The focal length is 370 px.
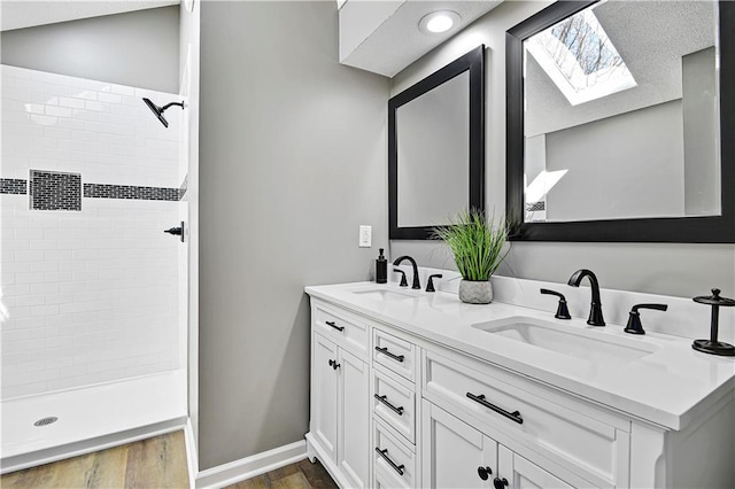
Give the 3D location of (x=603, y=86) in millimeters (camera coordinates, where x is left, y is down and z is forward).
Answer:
(-799, -535, 1237)

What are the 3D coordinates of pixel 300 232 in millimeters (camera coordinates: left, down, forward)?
(351, -63, 1911)

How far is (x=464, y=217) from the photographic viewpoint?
1.74 m

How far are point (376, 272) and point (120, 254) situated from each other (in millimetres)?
2012

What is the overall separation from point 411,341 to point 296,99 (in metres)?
1.39

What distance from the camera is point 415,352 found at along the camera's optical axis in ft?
3.79

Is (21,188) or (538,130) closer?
(538,130)

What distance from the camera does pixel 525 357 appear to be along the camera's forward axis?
0.82 m

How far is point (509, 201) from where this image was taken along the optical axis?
60.6 inches

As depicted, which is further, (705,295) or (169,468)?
(169,468)

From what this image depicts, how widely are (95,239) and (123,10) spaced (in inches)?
66.3

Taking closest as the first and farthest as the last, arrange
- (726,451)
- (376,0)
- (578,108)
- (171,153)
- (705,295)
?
1. (726,451)
2. (705,295)
3. (578,108)
4. (376,0)
5. (171,153)

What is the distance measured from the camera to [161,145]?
2.89 metres

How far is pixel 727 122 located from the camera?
3.18ft

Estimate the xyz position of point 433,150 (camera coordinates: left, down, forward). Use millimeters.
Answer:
(-352, -498, 1946)

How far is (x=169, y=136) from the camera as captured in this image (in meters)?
2.93

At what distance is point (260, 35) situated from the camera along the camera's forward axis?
1.79 metres

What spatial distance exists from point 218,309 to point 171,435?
1.04 meters

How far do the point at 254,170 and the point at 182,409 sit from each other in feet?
5.31

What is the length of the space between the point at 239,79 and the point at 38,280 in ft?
6.81

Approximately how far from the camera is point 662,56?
1099mm

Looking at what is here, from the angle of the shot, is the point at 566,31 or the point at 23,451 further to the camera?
the point at 23,451

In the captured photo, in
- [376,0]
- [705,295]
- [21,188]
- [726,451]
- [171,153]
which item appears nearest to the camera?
[726,451]
